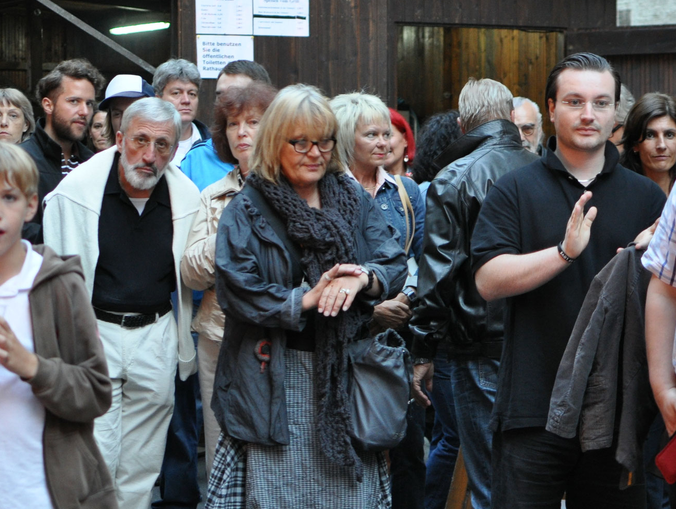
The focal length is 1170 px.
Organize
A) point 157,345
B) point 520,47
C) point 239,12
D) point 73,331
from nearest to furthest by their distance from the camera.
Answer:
point 73,331 → point 157,345 → point 239,12 → point 520,47

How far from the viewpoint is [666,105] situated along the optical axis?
5412mm

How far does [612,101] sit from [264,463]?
1.72 meters

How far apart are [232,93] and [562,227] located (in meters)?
1.99

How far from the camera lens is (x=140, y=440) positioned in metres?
4.73

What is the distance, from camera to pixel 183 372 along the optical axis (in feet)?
16.0

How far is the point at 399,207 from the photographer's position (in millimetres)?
5288

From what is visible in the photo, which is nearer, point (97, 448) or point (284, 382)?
point (97, 448)

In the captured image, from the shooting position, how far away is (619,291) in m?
3.35

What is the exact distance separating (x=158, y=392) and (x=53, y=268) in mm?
1587

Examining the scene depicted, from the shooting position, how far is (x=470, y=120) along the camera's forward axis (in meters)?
4.80

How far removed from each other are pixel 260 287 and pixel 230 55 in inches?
216

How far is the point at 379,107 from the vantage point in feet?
16.9

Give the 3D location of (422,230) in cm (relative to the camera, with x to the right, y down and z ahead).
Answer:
(38, -11, 523)

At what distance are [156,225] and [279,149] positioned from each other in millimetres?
849

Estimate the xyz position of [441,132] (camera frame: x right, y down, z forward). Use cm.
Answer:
(53, -62, 598)

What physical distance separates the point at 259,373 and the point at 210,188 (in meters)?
1.03

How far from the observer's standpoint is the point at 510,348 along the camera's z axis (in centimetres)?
364

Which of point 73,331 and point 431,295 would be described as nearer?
point 73,331

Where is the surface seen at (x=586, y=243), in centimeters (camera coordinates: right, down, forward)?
(71, -3, 333)

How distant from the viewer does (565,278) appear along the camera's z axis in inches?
140

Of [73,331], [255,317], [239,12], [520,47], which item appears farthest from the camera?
[520,47]

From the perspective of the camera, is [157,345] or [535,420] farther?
[157,345]
